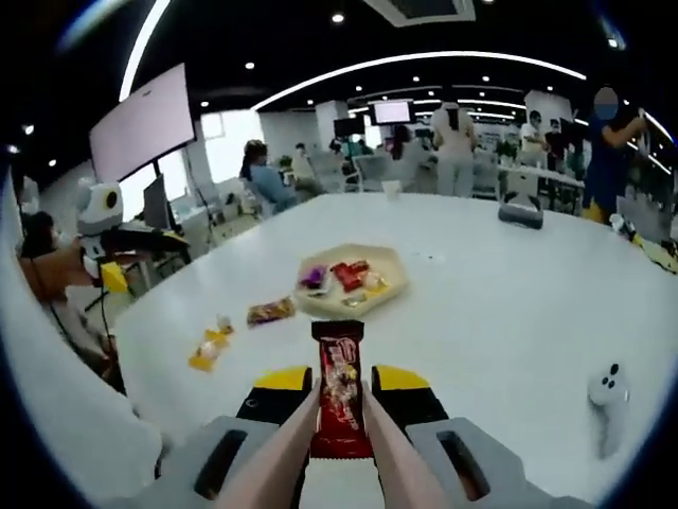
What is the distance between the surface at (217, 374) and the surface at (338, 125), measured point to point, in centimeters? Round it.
414 centimeters.
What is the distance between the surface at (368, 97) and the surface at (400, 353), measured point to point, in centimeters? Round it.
675 centimeters.
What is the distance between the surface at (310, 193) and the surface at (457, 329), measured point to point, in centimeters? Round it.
218 centimeters.
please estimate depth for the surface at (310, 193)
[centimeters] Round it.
224 centimeters.
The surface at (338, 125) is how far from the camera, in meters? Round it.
3.48 meters.
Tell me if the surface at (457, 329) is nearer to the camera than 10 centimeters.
No.
